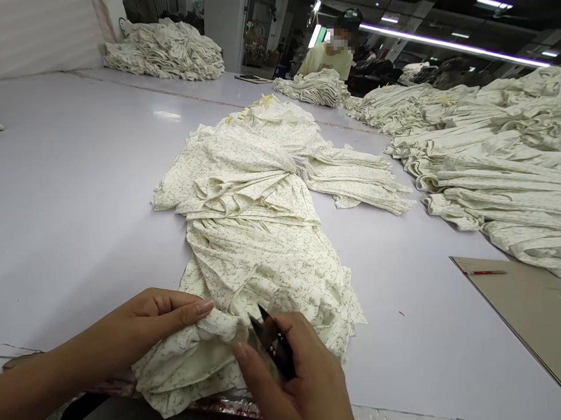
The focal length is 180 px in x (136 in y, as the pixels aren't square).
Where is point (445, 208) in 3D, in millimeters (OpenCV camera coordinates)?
(420, -6, 550)

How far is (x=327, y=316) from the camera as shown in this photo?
7.88 inches

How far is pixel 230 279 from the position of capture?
0.654 feet

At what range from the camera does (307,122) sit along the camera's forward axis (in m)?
0.465

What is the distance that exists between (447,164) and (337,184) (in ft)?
1.348

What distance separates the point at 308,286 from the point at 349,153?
0.503 meters

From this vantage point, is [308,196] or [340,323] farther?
[308,196]

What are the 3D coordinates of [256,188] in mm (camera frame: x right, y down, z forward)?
(-43, -50, 321)

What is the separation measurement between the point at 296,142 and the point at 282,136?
0.039 metres

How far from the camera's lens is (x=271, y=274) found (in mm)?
213

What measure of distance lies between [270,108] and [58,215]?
1.713 ft

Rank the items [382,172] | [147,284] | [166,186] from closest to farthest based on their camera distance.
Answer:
[147,284] → [166,186] → [382,172]

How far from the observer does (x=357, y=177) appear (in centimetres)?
50.8

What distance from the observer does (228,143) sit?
315 millimetres

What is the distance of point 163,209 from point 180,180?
0.085 meters

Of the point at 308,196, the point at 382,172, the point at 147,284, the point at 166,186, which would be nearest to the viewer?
the point at 147,284

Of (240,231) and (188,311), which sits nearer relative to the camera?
(188,311)

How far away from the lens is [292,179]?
1.294 feet

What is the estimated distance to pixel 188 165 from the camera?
0.316 metres

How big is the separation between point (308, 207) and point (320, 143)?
26.3cm

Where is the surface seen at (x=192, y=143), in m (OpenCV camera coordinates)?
(-0.160, -0.162, 0.313)

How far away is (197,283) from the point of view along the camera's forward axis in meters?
0.234
